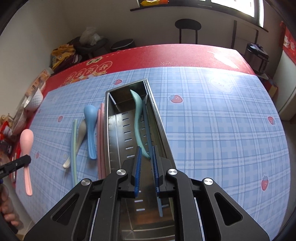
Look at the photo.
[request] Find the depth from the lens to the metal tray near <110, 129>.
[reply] The depth at the metal tray near <110, 129> is 198 millimetres.
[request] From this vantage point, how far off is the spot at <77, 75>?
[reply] The image puts the spot at <77, 75> at a depth of 438 millimetres.
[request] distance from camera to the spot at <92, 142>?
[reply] From where the picture was taken, the spot at <92, 142> is about 218 millimetres away.
